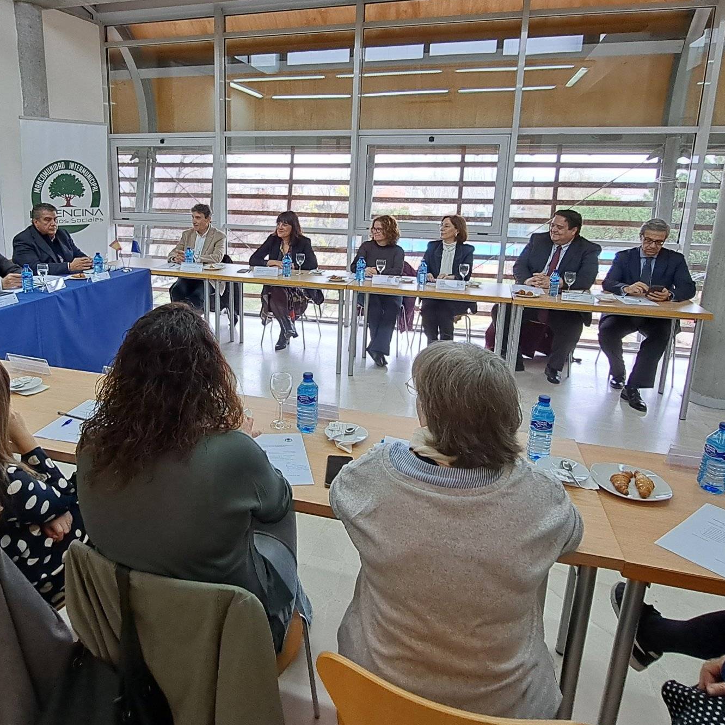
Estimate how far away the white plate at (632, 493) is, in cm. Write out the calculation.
Opposite edges: (590, 472), (673, 492)
Actual size ≈ 23.8 cm
Apparent size = √((673 − 590)² + (492 − 472)²) = 85 px
Focal length ≈ 550 px
Distance = focal length × actual size / apparent size = 550 × 23.8 / 85 = 154.0 cm
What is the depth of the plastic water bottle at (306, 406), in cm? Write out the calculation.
Opposite edges: (307, 372), (307, 433)
Actual size ≈ 20.6 cm
Apparent size = 433 − 372 = 61 px
Distance = focal length × actual size / apparent size = 550 × 20.6 / 61 = 185.7 cm
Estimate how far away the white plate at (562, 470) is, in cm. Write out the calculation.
Opposite edges: (534, 463), (597, 484)
Actual size ≈ 19.0 cm
Apparent size = √((597 − 534)² + (484 − 463)²) = 66 px
Distance = focal length × actual size / apparent size = 550 × 19.0 / 66 = 158.3 cm
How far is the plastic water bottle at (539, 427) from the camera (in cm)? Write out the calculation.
Opposite edges: (545, 394), (537, 461)
Actual size ≈ 20.0 cm
Apparent size = √((545 − 537)² + (461 − 394)²) = 67 px
Distance = focal length × actual size / apparent size = 550 × 20.0 / 67 = 164.2 cm
